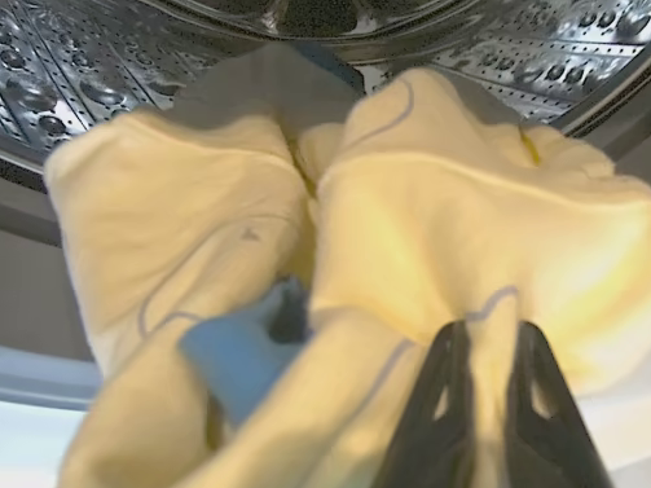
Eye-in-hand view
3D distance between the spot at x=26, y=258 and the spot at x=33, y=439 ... 6.0 cm
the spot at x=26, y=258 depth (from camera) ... 23.8 cm
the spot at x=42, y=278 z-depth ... 23.5 cm
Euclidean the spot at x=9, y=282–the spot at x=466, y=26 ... 36.3 cm
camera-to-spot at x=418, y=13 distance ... 48.8 cm
